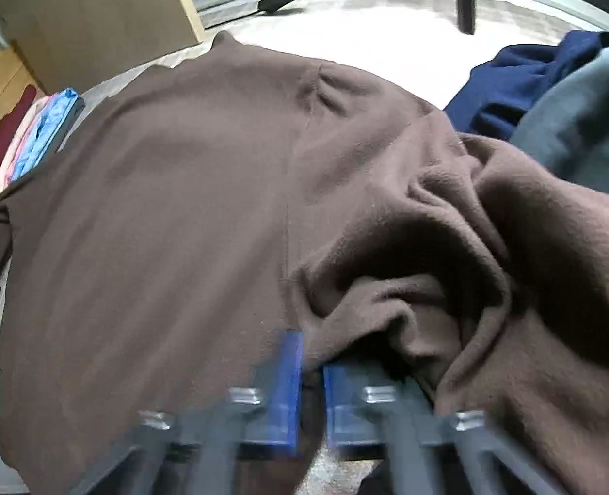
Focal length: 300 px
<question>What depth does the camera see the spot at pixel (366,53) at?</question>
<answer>The spot at pixel (366,53) is at a depth of 0.195 m.</answer>
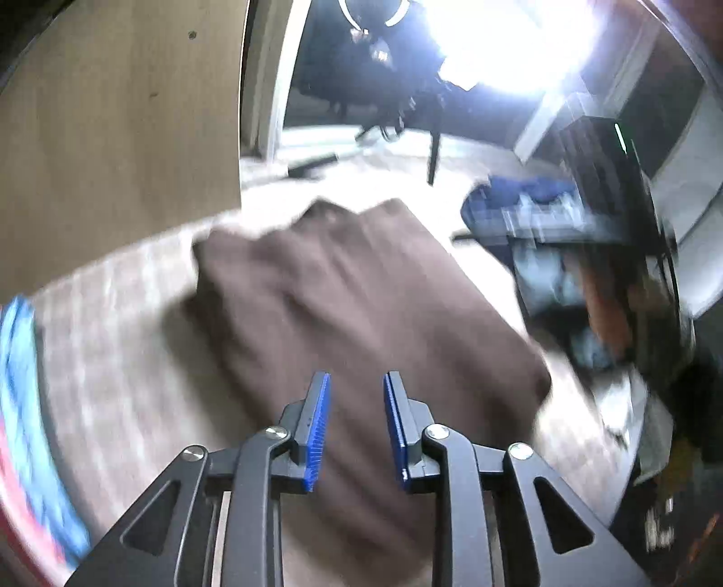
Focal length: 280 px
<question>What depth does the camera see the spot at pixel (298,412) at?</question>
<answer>The spot at pixel (298,412) is at a depth of 0.089 m.</answer>
